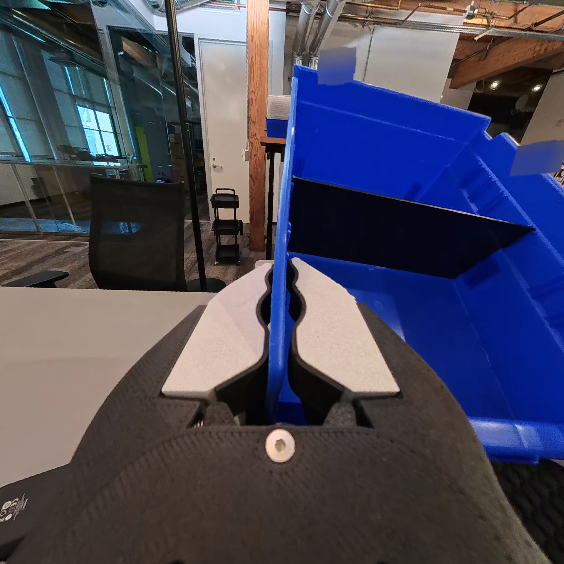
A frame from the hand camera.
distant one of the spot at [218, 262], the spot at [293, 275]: spot at [218, 262]
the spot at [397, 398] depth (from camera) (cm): 6.2
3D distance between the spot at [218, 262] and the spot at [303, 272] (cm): 265.4
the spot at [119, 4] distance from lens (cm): 256.1
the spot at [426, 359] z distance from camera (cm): 19.0
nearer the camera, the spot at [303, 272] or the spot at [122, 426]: spot at [122, 426]
